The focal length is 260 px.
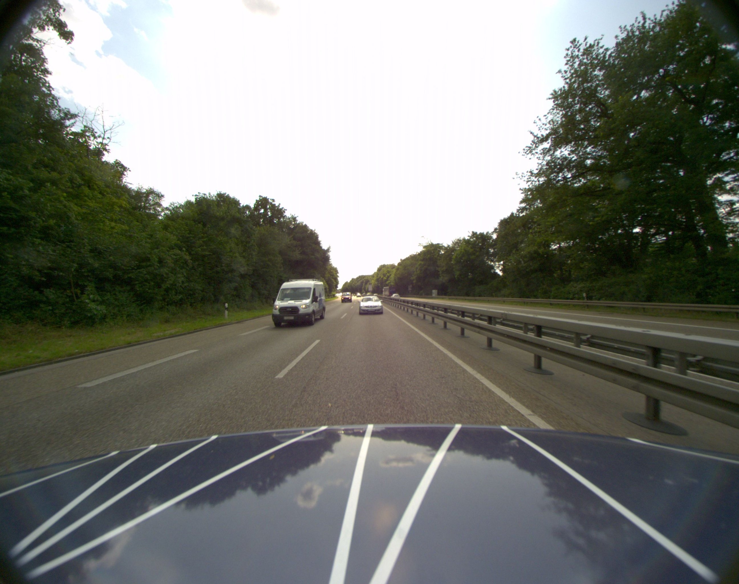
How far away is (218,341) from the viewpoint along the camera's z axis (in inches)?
400

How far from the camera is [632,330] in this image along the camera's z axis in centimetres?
1172

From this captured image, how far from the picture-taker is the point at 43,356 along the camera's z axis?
290 inches

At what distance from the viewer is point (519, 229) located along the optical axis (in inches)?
1367

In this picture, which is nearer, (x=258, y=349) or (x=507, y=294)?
(x=258, y=349)

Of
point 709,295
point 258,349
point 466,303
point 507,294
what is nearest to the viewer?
point 258,349

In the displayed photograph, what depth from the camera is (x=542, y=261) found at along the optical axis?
28.7 m

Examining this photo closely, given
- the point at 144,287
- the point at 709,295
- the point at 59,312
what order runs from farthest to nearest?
the point at 709,295
the point at 144,287
the point at 59,312

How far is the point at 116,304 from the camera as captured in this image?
1195 cm

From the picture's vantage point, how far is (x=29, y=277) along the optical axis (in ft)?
31.3

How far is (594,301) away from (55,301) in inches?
1306

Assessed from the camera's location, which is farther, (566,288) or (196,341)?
(566,288)

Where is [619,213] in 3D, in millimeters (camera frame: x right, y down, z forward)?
(15391, -5027, 16047)

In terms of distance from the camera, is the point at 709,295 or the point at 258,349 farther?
the point at 709,295

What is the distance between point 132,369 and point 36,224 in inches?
330

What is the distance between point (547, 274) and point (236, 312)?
3208 centimetres

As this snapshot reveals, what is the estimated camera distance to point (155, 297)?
45.9 ft

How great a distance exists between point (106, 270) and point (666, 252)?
41.0m

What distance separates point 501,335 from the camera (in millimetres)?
11546

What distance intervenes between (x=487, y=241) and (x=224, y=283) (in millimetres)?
41336

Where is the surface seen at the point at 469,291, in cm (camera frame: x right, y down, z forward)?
(1839, -63, 4848)

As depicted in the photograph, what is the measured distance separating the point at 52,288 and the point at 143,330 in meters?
3.39

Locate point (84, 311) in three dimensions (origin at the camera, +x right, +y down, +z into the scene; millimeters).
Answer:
(-11376, 643, 10303)
